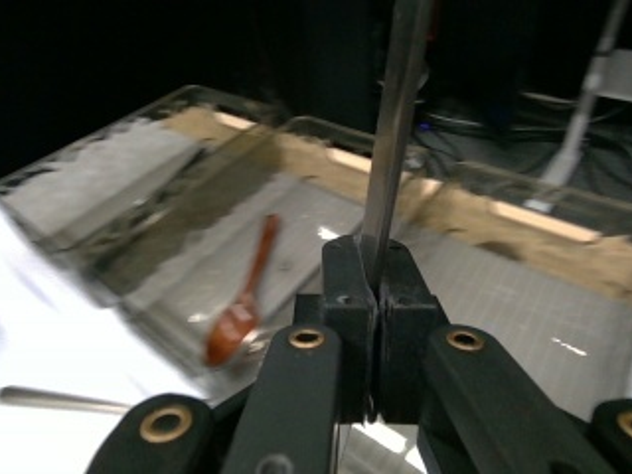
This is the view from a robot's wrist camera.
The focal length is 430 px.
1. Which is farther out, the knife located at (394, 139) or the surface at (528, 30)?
That's the surface at (528, 30).
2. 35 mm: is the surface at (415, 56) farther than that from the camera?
yes
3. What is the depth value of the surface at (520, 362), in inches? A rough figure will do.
It's roughly 12 in from the lens.
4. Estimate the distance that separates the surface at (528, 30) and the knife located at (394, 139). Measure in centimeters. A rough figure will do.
It's about 154 cm.
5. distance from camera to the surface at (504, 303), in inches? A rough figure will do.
Estimated at 14 in.
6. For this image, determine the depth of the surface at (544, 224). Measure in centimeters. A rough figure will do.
Its depth is about 36 cm.
